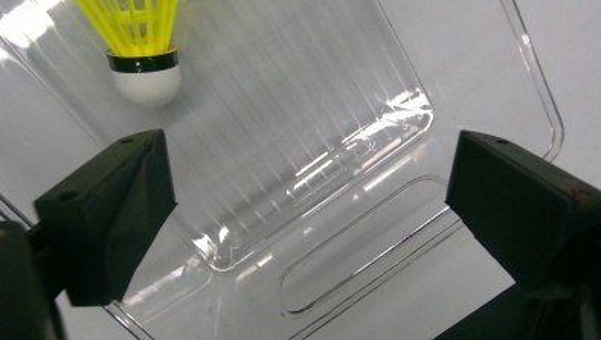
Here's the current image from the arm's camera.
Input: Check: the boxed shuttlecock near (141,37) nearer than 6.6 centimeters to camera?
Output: No
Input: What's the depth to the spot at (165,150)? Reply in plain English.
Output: Roughly 10 centimeters from the viewpoint.
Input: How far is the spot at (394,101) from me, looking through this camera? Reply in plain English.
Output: Estimated at 18 centimeters.
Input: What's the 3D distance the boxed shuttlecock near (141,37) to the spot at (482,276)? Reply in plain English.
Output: It's about 24 centimeters.
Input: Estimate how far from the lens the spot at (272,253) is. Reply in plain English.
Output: Maybe 19 centimeters.
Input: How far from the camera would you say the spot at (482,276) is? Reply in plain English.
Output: It's roughly 23 centimeters from the lens.
